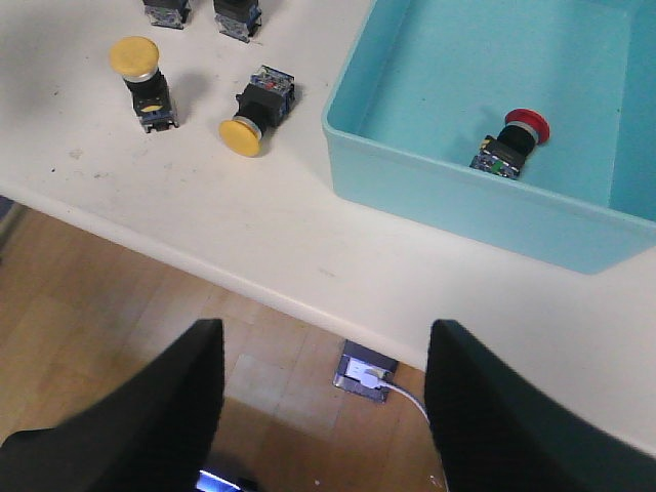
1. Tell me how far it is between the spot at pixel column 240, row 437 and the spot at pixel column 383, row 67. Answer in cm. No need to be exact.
85 cm.
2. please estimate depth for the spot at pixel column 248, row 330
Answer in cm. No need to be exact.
115 cm.
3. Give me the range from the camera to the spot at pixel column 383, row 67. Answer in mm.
480 mm.
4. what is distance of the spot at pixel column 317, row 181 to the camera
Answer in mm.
432 mm.
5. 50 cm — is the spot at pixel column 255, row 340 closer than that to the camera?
Nope.
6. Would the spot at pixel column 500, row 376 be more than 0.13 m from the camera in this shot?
Nope.
